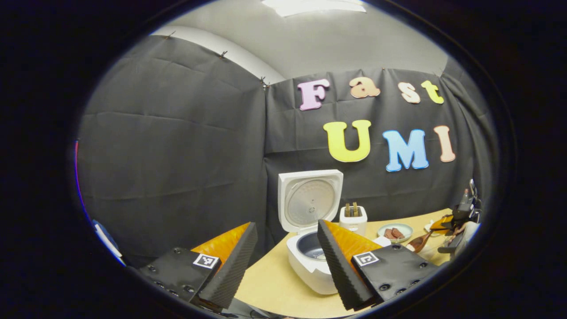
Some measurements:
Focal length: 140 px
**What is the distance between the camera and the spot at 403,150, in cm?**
Looks like 72 centimeters.

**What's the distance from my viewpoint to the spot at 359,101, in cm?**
It's 91 centimeters away.

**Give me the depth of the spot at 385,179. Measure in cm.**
Looks like 78 centimeters.

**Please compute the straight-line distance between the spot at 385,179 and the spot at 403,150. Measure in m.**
Roughly 0.27 meters in a straight line.

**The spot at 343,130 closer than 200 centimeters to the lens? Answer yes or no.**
yes

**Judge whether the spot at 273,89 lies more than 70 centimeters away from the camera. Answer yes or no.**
yes

